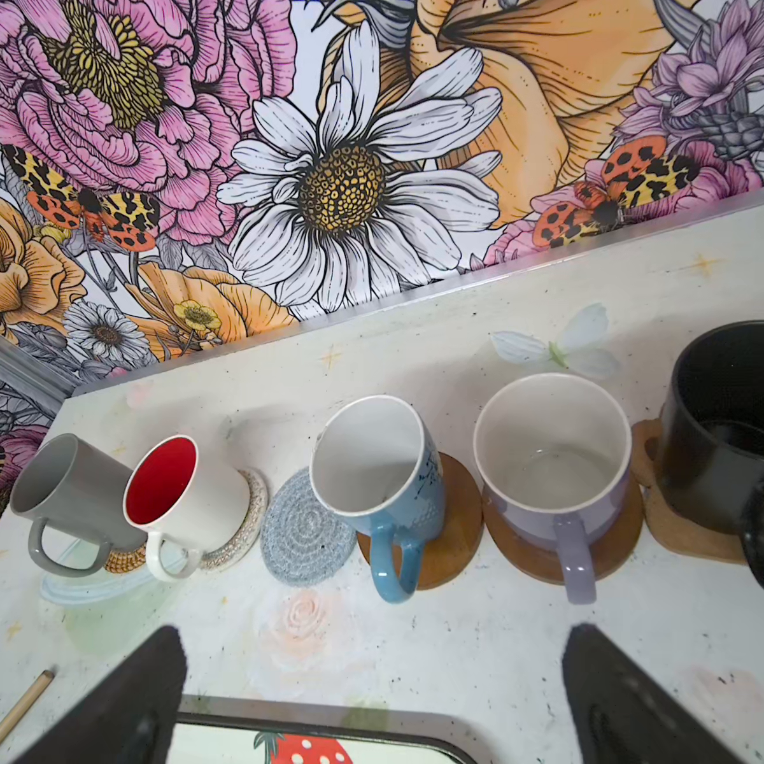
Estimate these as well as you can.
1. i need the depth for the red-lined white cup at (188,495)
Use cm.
36.9 cm.
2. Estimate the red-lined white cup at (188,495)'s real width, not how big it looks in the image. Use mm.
109 mm.
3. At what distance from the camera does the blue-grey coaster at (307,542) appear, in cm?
39.1 cm.
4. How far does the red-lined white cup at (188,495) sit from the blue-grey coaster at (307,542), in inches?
4.3 in.
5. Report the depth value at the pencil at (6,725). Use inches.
16.3 in.
